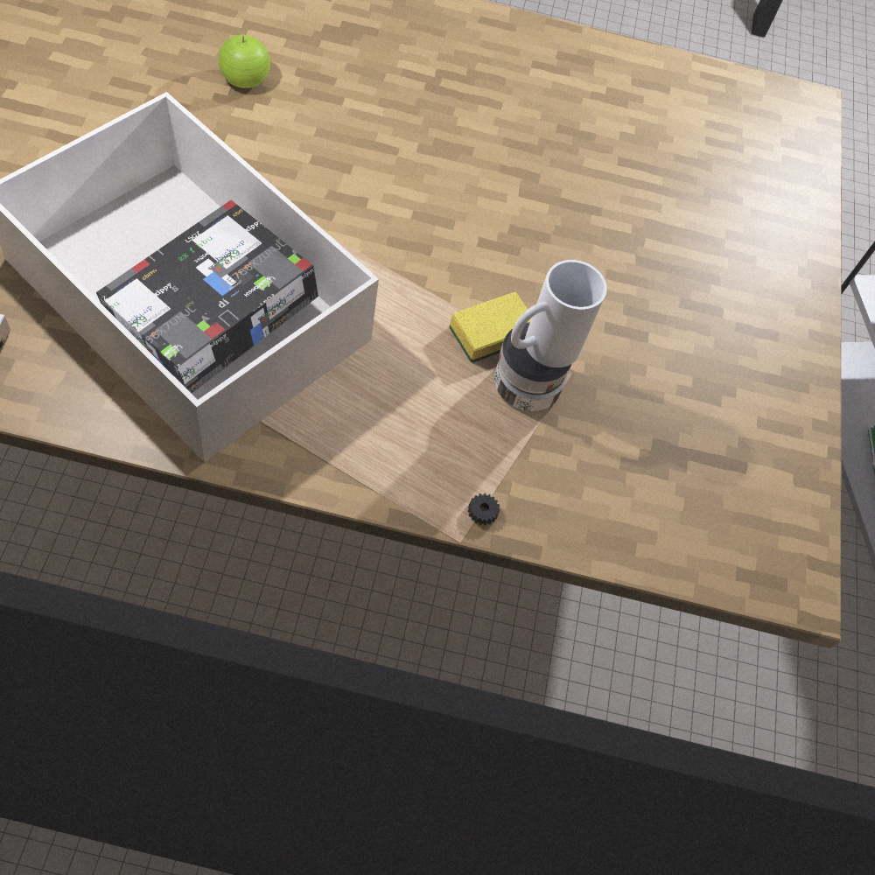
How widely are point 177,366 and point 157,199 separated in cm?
32.9

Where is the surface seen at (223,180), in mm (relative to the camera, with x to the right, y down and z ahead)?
(-269, -323, 1283)

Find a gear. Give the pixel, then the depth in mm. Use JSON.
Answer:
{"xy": [483, 514], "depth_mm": 1150}

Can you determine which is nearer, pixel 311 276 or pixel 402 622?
pixel 311 276

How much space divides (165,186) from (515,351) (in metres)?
0.523

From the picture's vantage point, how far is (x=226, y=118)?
1.421 m

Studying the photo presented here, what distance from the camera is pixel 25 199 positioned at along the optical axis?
120.4cm

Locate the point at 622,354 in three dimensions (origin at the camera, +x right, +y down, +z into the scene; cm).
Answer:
(23.6, -10.6, 130.4)

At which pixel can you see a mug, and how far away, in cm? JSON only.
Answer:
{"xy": [560, 320], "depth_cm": 111.8}

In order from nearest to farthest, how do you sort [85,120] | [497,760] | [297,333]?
[497,760] < [297,333] < [85,120]

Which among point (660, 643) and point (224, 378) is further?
point (660, 643)

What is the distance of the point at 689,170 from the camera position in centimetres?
148.8

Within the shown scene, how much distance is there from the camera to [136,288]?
1.164 metres

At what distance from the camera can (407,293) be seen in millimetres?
1308

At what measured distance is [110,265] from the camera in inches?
49.86

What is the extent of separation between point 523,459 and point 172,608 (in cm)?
80.6

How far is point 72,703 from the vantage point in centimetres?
79.7

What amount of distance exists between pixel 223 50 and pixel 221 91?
0.059 m

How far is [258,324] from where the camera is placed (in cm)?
117.1
